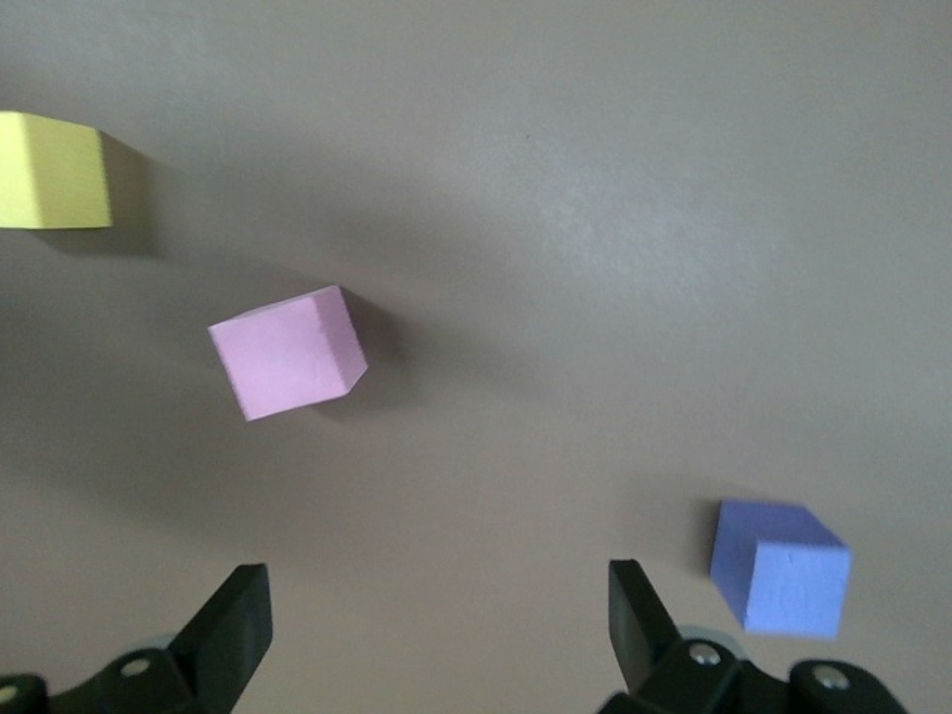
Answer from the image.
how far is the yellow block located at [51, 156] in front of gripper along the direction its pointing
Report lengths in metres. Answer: 0.176 metres
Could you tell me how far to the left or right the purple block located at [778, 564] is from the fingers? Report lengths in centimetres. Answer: right 19.4 centimetres
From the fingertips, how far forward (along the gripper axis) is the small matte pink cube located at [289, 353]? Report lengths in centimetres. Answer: 16.3 centimetres
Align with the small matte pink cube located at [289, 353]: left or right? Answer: left
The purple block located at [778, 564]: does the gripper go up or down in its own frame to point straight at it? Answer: down
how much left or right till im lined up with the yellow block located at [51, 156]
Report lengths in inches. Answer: left 8.9 inches
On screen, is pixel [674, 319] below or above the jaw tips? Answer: above
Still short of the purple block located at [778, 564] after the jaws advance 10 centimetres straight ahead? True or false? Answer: true
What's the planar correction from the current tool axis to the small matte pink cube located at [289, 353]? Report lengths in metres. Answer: left 0.093 metres, up 0.045 metres
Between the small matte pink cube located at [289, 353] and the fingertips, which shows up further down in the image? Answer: the fingertips
